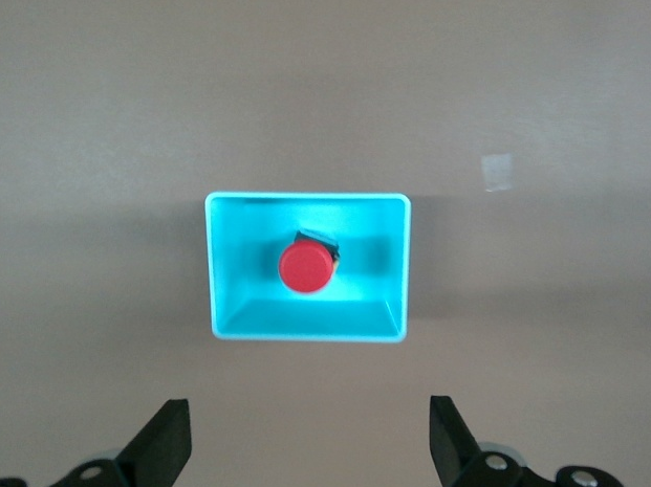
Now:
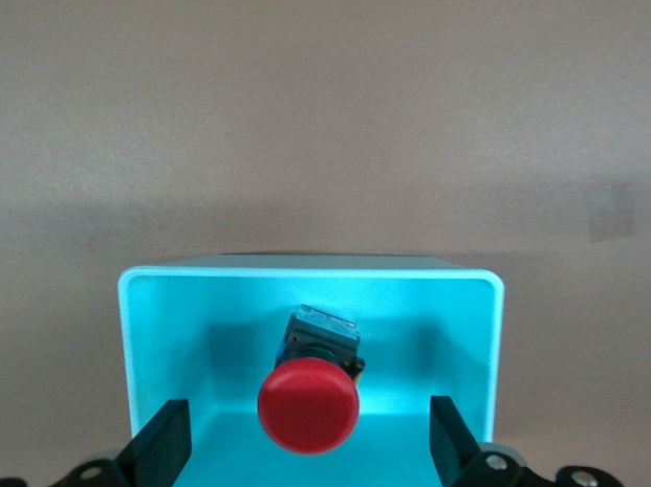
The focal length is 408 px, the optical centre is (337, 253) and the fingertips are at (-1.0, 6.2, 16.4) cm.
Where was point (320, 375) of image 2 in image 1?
[313, 249]
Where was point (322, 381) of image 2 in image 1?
[314, 253]
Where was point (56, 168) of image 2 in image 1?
[152, 144]
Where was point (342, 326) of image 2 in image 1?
[328, 240]
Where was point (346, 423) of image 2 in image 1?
[325, 275]
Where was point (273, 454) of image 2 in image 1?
[285, 316]
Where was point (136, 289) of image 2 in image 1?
[214, 205]
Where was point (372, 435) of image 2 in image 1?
[347, 309]
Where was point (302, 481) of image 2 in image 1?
[302, 325]
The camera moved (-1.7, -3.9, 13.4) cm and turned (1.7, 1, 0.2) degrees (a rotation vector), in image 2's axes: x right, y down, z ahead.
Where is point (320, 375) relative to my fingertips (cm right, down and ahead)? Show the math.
In image 1: (313, 249)
Lens distortion: small
Without the rotation = (313, 249) rotated by (-1.7, -1, -0.2) degrees = (306, 261)
Shift in y = 261 − 375 = -114 px
Pixels from centre = 261 − 253 = 8 px
Depth = (focal length × move down − pixels from centre × move ahead) ÷ shift = (408 × (-3.9) − 8 × 13.4) ÷ (-114) = (-1591.2 − 107.2) ÷ (-114) = -1698.4 ÷ (-114) = 14.9 cm
Right of the camera = (x − centre x) × depth ÷ focal length = (320 − 337) × 14.9 ÷ 408 = -0.6 cm
Down from the camera = (y − centre y) × depth ÷ focal length = (375 − 253) × 14.9 ÷ 408 = 4.5 cm
From the fingertips = (right, down, depth) − fingertips = (-0.6, 4.5, 14.9) − (-1.0, 6.2, 16.4) = (0.4, -1.7, -1.5) cm
Between the fingers? no
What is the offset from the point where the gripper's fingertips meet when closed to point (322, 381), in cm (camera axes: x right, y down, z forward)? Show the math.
In image 1: (314, 253)
Lens distortion: small
Without the rotation = (314, 253) rotated by (-1.7, -1, -0.2) degrees = (307, 265)
Shift in y = 265 − 381 = -116 px
Pixels from centre = 265 − 253 = 12 px
Depth = (focal length × move down − pixels from centre × move ahead) ÷ shift = (408 × (-3.9) − 12 × 13.4) ÷ (-116) = (-1591.2 − 160.8) ÷ (-116) = -1752 ÷ (-116) = 15.1 cm
Right of the camera = (x − centre x) × depth ÷ focal length = (322 − 337) × 15.1 ÷ 408 = -0.6 cm
Down from the camera = (y − centre y) × depth ÷ focal length = (381 − 253) × 15.1 ÷ 408 = 4.7 cm
From the fingertips = (right, down, depth) − fingertips = (-0.6, 4.7, 15.1) − (-1.0, 6.2, 16.4) = (0.4, -1.5, -1.3) cm
Between the fingers? maybe
